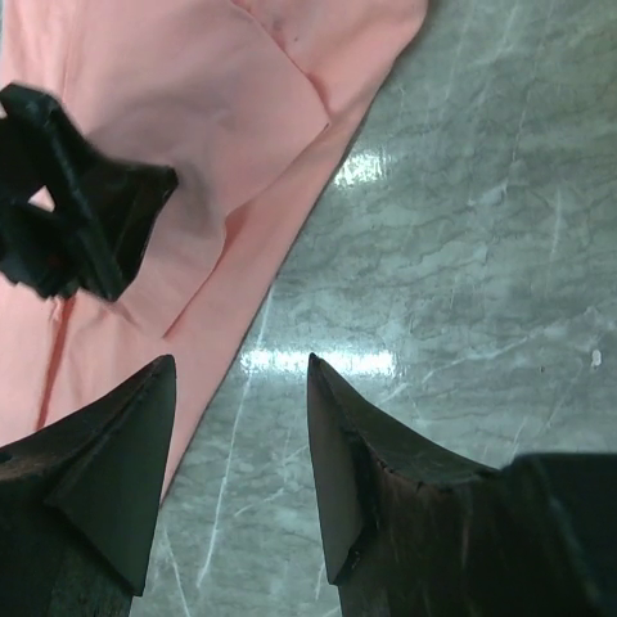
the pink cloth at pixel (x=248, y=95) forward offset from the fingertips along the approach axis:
171 mm
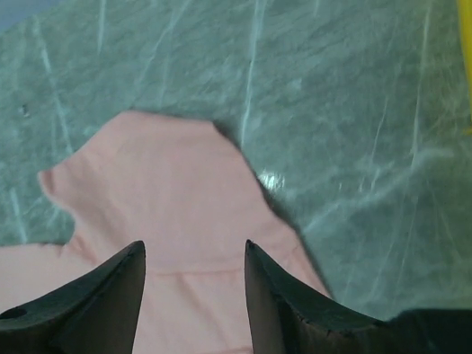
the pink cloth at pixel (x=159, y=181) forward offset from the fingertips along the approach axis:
132 mm
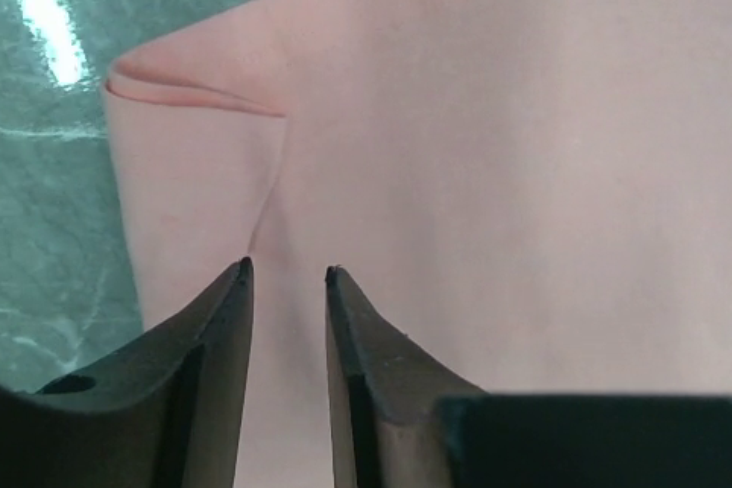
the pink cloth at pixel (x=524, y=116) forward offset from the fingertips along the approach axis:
83 mm
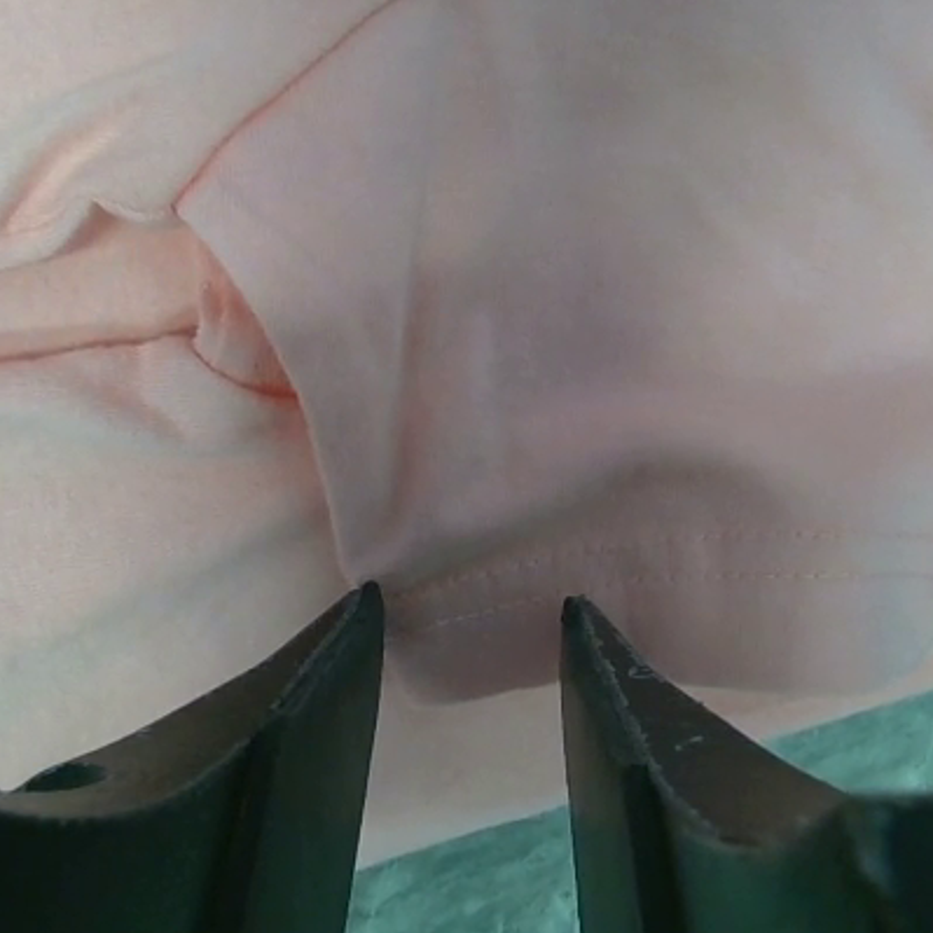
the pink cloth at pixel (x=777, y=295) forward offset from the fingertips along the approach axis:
46 mm
